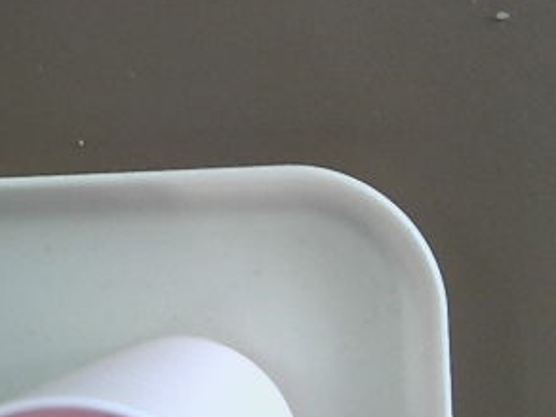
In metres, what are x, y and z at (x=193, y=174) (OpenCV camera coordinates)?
(-0.021, -0.009, 0.219)

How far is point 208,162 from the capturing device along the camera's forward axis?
222mm

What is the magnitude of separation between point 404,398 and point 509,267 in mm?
40

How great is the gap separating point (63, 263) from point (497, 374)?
11.1cm

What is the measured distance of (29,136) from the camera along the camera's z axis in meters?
0.227

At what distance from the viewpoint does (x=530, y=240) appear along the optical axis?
214 millimetres

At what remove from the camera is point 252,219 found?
221mm

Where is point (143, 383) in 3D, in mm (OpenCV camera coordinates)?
(-30, 39, 198)

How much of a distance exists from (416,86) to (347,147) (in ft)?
0.072

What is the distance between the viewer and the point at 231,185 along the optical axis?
0.219 meters

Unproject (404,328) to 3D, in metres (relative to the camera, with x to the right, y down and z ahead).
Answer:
(0.030, 0.029, 0.219)

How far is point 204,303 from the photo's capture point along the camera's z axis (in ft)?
0.738

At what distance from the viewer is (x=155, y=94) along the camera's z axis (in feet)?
0.727

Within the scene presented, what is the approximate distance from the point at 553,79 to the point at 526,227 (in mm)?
35

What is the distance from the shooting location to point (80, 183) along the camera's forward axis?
0.737 ft

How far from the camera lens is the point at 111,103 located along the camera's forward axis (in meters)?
0.223

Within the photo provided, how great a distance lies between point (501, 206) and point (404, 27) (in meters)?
0.048

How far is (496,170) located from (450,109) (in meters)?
0.018
